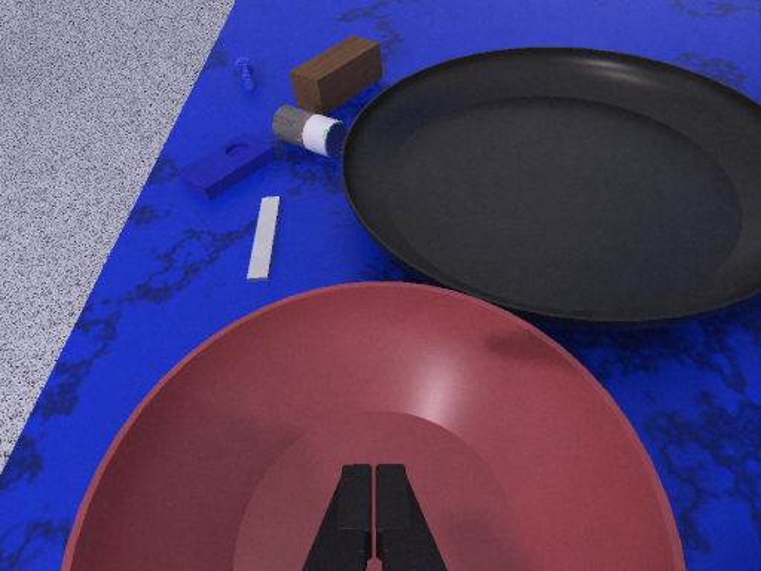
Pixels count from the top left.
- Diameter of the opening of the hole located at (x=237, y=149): 17 millimetres
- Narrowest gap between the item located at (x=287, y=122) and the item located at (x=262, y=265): 48 millimetres
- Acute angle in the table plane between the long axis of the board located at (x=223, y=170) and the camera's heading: 46 degrees
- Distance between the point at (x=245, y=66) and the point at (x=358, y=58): 114 millimetres
